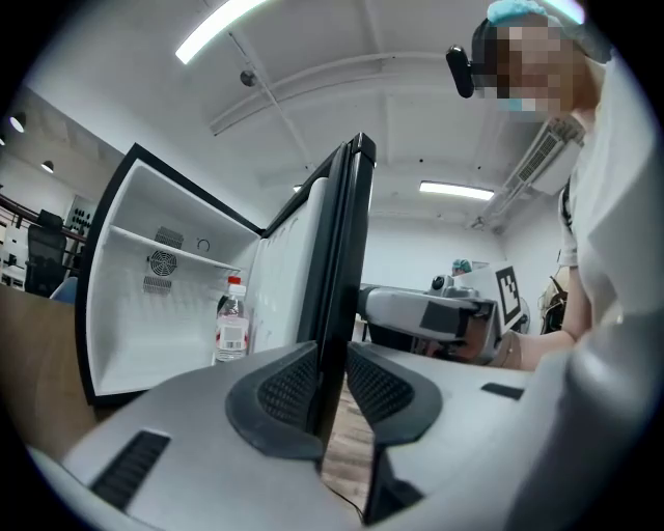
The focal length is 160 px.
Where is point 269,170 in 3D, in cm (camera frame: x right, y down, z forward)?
(-139.0, -210.6, 308.4)

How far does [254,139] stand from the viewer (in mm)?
2307

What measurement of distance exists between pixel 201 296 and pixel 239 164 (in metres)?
3.56

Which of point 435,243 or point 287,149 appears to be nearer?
point 287,149

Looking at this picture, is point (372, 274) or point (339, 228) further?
point (372, 274)

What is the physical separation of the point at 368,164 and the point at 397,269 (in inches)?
145.25

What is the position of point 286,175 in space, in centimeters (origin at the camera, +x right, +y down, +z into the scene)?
(-101.1, -202.1, 323.4)

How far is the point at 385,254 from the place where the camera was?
3.63 metres

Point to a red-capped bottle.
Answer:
(230, 317)

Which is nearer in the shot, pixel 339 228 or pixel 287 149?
pixel 339 228

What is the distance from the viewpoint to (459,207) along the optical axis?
2870 millimetres

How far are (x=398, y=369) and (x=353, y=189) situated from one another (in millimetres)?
122

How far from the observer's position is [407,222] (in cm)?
362.6

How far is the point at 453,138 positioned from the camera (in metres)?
1.64

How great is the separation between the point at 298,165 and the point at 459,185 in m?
2.97

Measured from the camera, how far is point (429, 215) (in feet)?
10.96

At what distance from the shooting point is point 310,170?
2982 millimetres

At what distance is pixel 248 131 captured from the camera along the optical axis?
2.12 meters
